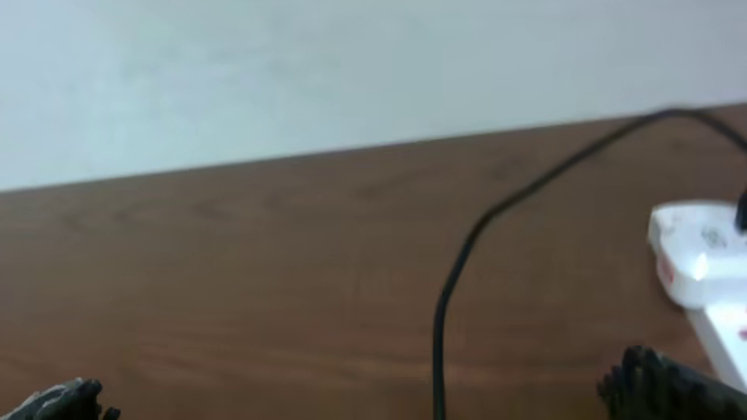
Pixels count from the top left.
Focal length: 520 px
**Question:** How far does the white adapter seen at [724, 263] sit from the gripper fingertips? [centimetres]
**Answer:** 29.0 cm, roughly.

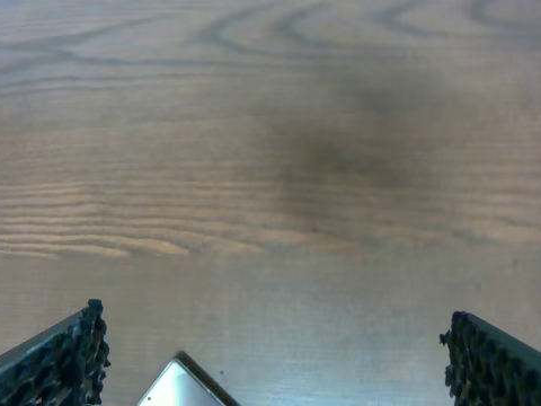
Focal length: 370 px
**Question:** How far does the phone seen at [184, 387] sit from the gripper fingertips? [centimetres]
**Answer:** 25.9 cm, roughly.

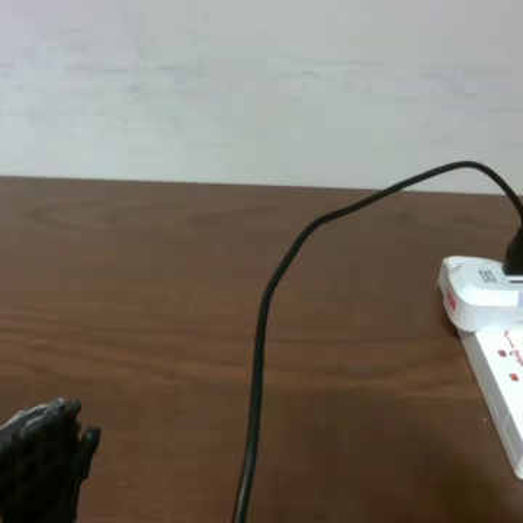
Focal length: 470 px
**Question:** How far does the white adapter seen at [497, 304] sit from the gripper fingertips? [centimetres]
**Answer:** 27.2 cm, roughly.

